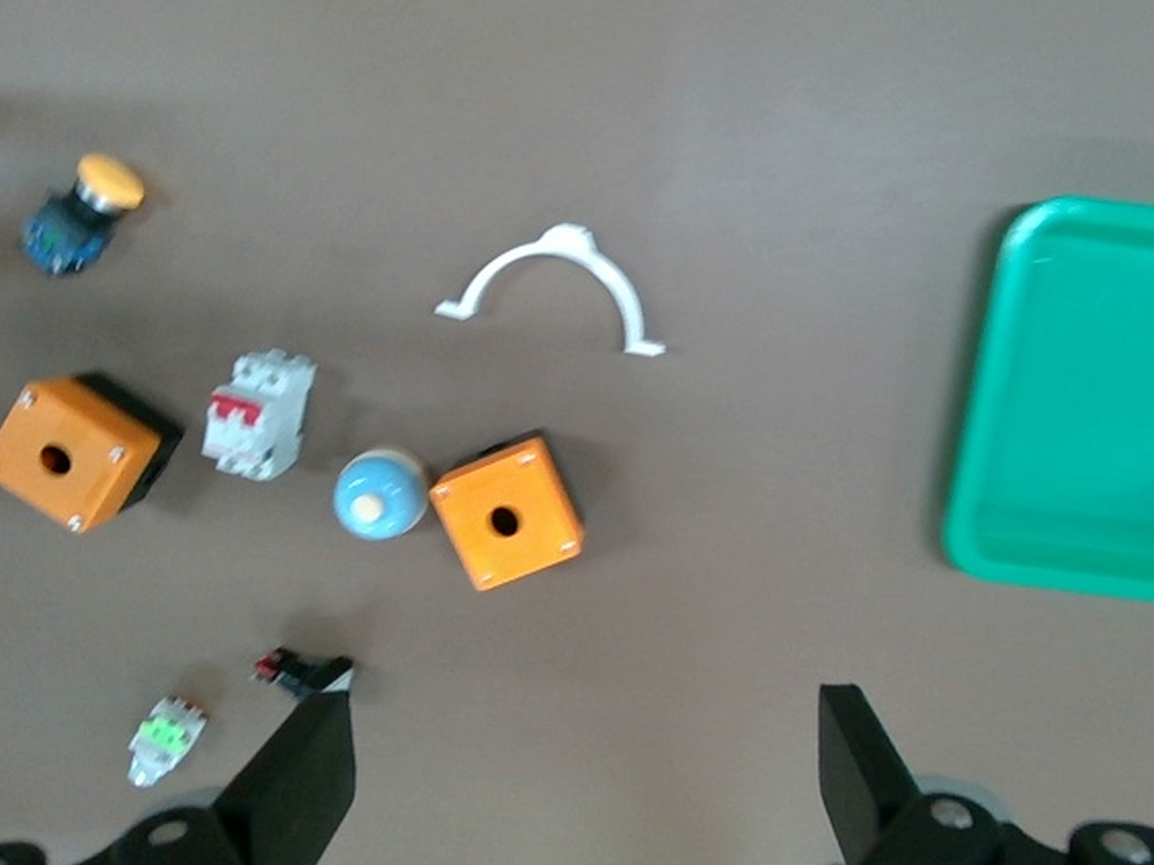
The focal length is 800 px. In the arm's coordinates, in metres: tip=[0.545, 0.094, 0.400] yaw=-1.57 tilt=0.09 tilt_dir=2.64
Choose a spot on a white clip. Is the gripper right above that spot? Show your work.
White clip: pixel (566, 240)
Going straight down, the gripper lands at: (641, 388)
Gap right in the image ~ -0.049 m
Gap up in the image ~ 0.101 m
Image right, in the arm's axes = (cos(yaw), sin(yaw)) = (cos(-1.57), sin(-1.57)) = (0.001, -1.000)
Image up, in the arm's axes = (-sin(yaw), cos(yaw)) = (1.000, 0.001)
Move = gap right * image right + gap up * image up = -0.049 * (0.001, -1.000) + 0.101 * (1.000, 0.001) = (0.101, 0.049) m
Target = tip + move = (0.545, 0.094) + (0.101, 0.049) = (0.646, 0.143) m
Distance to move = sqrt(0.101**2 + 0.049**2) = 0.112 m
Lined up (within 0.02 m)? 0.112 >= 0.02, so no
